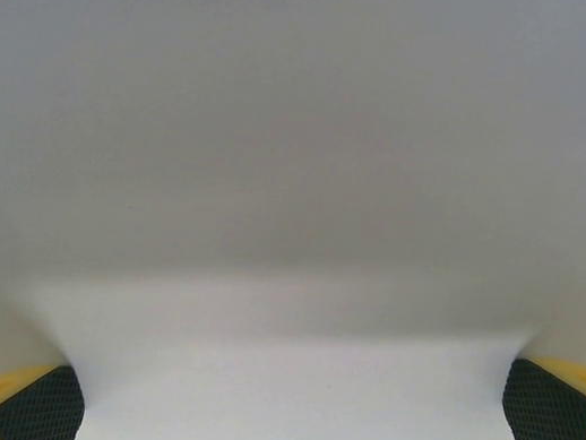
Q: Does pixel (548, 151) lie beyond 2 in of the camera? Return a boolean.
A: True
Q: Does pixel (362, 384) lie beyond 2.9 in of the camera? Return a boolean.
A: True
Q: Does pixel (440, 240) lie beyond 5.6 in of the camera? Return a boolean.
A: False
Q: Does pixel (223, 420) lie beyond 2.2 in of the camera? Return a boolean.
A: True
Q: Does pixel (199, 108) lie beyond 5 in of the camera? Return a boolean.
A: False
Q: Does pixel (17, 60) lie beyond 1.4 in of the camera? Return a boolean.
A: True
